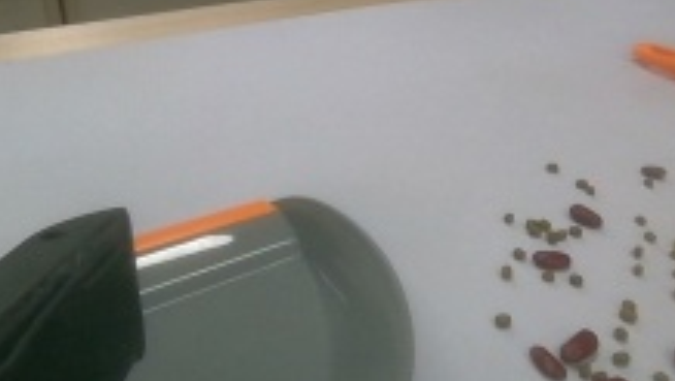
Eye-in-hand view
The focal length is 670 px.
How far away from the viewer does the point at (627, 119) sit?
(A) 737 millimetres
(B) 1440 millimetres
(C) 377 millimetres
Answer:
(C) 377 millimetres
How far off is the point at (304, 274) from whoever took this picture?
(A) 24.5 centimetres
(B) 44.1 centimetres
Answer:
(A) 24.5 centimetres
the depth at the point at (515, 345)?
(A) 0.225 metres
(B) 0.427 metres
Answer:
(A) 0.225 metres
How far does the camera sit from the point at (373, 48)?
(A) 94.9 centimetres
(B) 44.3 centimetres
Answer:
(B) 44.3 centimetres
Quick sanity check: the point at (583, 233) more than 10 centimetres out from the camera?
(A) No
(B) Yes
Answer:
(B) Yes
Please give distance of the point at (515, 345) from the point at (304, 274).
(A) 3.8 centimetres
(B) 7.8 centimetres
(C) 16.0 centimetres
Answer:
(B) 7.8 centimetres
